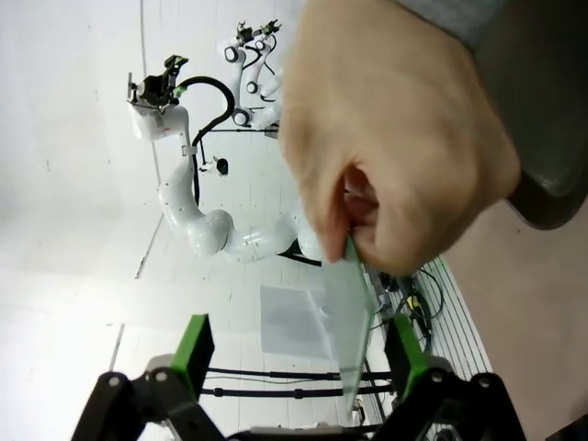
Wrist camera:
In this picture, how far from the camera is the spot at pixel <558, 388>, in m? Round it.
0.28 m
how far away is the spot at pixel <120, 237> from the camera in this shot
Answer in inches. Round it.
132 in
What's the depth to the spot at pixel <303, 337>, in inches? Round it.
47 in
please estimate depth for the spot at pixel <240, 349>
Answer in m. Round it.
2.68 m
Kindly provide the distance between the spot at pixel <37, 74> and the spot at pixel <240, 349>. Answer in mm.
3462 mm
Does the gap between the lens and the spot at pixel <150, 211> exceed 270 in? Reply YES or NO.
NO
